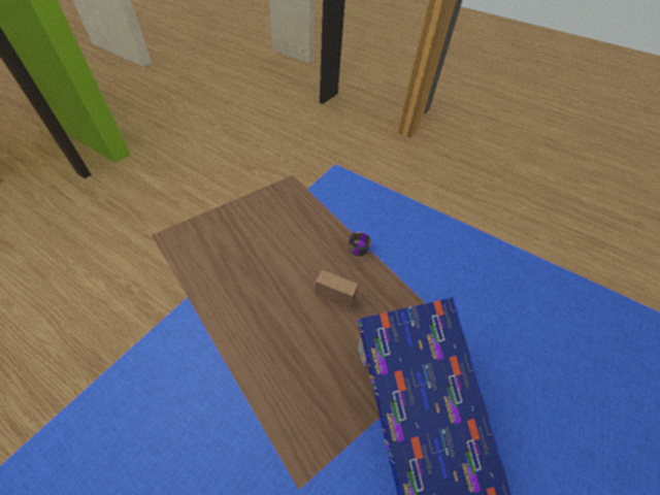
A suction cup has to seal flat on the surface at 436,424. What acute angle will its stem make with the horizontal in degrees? 65
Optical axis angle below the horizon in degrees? 51
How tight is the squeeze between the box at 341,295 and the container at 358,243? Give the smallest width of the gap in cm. 8.2
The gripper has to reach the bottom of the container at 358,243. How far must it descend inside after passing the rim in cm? 2.0
